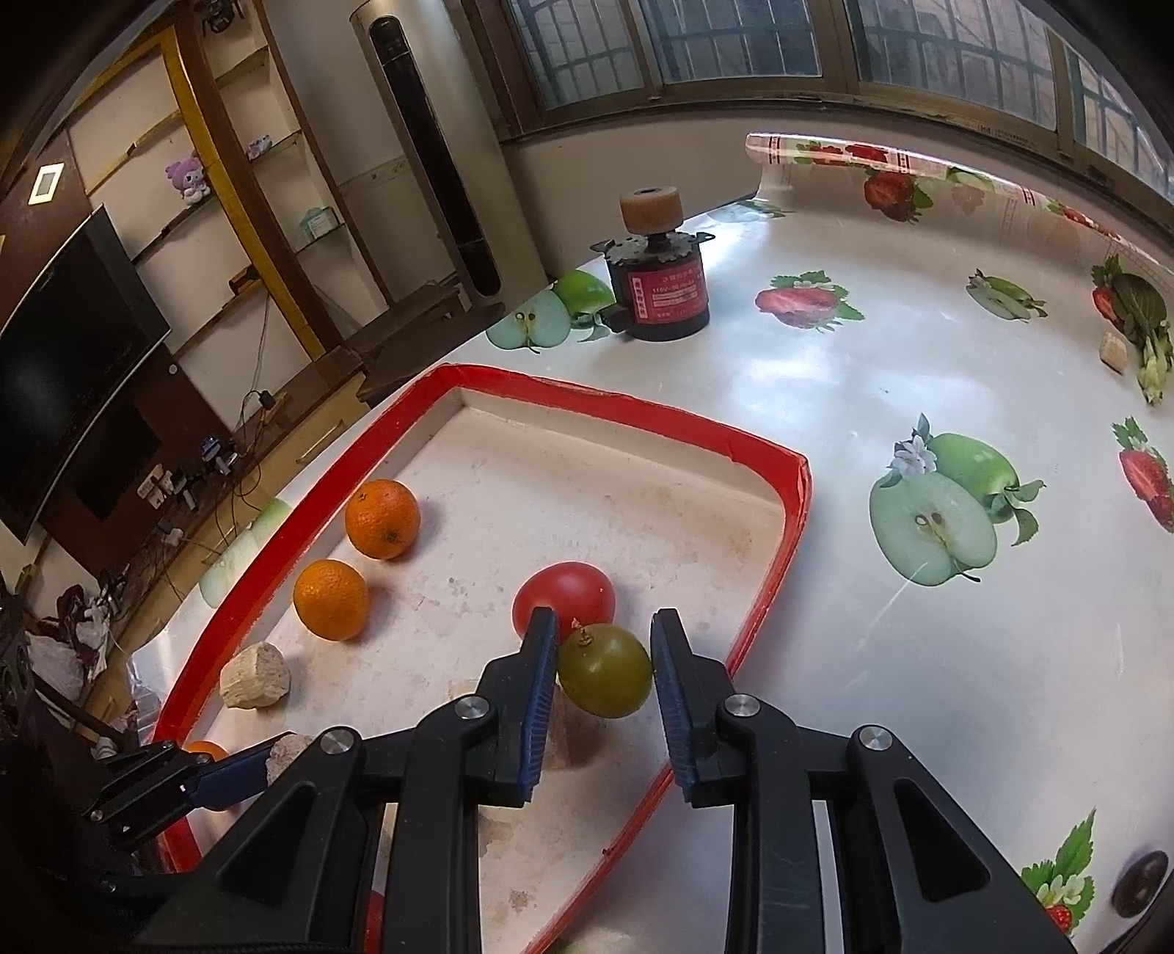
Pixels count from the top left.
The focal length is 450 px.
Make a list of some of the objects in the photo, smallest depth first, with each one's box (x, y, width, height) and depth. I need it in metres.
beige stone-like chunk: [266, 733, 48, 52], 0.120 m
red tomato: [512, 561, 104, 82], 0.134 m
beige stone-like chunk: [219, 642, 72, 67], 0.141 m
orange fruit: [293, 559, 76, 82], 0.154 m
orange fruit: [345, 479, 75, 81], 0.176 m
white and red tray: [155, 365, 656, 589], 0.207 m

